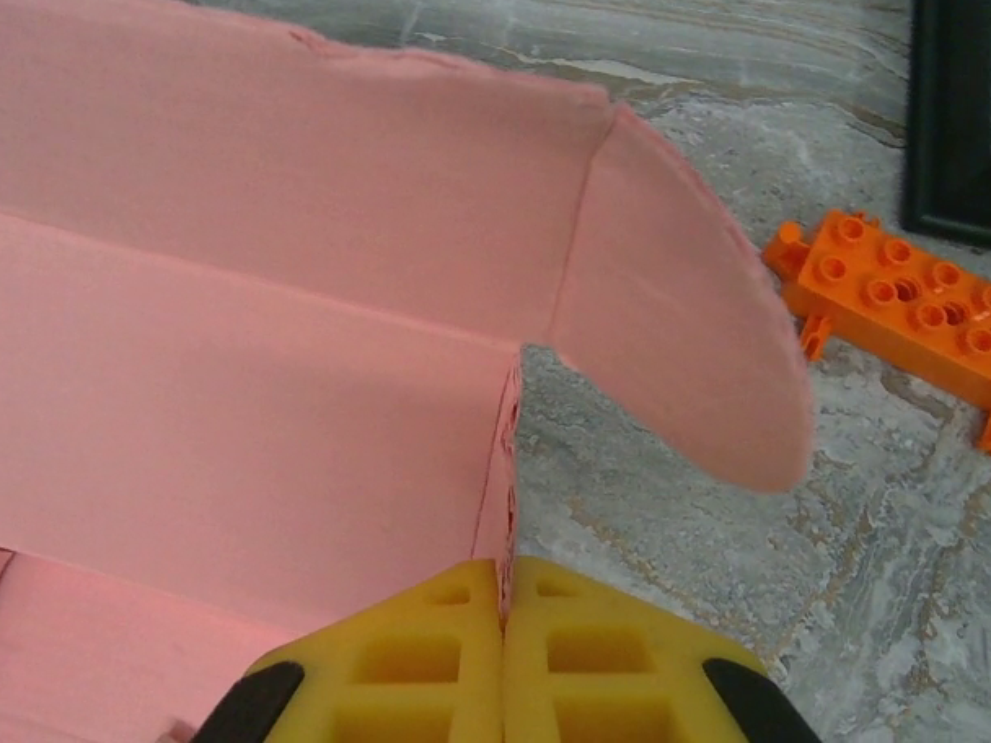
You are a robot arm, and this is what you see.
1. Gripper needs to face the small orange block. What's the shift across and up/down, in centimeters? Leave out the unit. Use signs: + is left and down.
(-11.6, -0.5)
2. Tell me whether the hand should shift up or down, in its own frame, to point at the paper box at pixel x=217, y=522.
down
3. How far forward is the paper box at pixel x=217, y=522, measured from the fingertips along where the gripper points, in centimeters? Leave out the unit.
4.2
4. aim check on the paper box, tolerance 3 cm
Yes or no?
no
